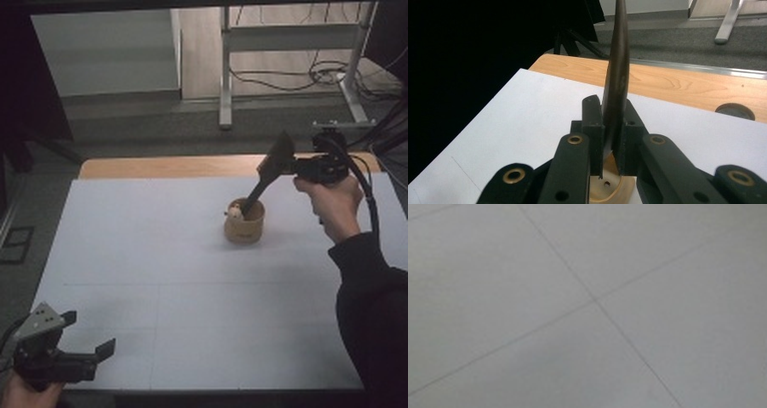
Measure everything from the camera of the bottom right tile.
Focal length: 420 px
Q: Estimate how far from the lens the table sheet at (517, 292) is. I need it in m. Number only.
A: 0.216
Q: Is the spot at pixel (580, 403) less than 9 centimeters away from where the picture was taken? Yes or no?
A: No
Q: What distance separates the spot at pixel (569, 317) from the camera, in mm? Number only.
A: 217
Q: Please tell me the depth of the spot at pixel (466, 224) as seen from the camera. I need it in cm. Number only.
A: 23.3
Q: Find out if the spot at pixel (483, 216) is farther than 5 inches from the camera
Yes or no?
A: Yes
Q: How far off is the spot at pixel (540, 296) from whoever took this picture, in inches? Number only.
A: 8.6
